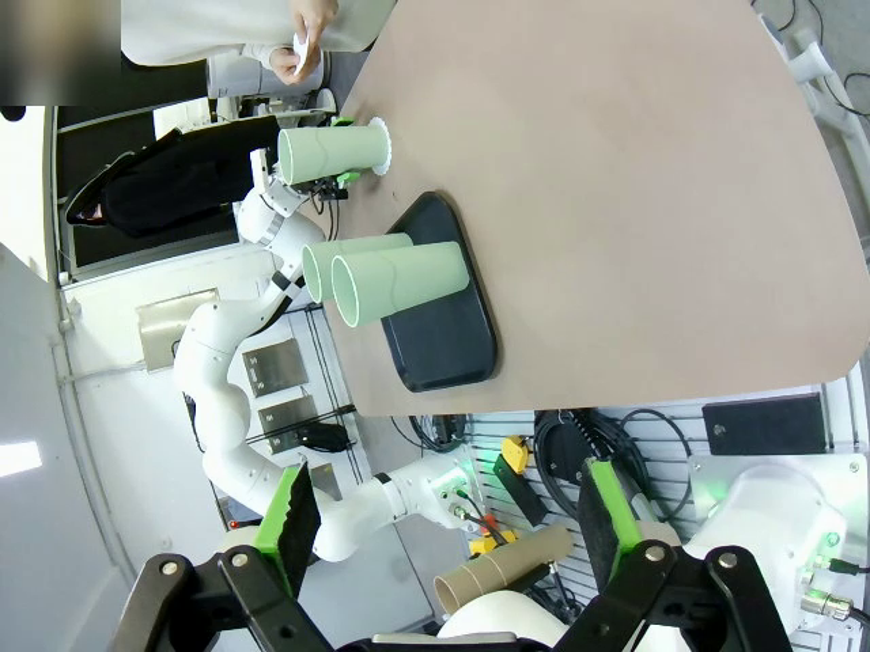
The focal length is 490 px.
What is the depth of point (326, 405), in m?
4.444
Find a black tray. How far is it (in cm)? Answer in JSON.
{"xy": [442, 340], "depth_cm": 73.2}
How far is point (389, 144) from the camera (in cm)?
72.4
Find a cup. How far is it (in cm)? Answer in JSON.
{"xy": [375, 284], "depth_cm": 54.6}
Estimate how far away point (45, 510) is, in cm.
230.2
